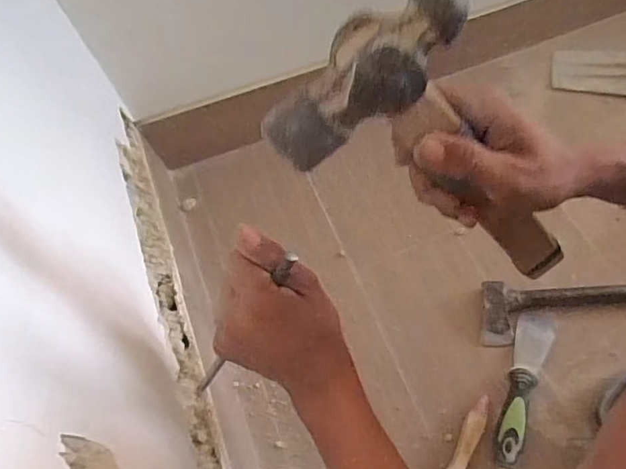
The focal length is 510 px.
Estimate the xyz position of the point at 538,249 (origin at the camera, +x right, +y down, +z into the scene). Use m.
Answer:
(0.190, 0.013, 0.406)

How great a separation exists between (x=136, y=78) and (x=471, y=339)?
49.9 cm

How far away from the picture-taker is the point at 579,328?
1.850 ft

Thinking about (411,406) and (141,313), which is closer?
(141,313)

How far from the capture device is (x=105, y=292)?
371 mm

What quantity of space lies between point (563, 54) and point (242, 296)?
2.384ft

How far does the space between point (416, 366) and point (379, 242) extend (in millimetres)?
176

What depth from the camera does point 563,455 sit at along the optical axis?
50.2cm

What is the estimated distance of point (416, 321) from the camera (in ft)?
2.027

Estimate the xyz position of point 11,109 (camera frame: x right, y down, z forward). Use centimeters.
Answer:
(-31.4, -13.3, 62.6)

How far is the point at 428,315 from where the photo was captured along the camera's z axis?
0.619m

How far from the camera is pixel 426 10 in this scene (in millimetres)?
220

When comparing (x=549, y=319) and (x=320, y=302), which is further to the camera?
(x=549, y=319)

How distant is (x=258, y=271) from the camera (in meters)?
0.359

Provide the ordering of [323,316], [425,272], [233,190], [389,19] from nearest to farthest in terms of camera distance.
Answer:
1. [389,19]
2. [323,316]
3. [425,272]
4. [233,190]

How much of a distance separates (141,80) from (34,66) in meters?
0.102

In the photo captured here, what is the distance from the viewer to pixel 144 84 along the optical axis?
66.1 cm

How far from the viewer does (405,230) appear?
0.682m

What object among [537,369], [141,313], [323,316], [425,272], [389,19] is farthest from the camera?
[425,272]

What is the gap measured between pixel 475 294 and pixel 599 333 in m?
0.154

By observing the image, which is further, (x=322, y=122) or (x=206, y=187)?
(x=206, y=187)

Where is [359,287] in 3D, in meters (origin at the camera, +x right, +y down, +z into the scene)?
(0.061, 0.068, 0.651)

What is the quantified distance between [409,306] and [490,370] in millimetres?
126
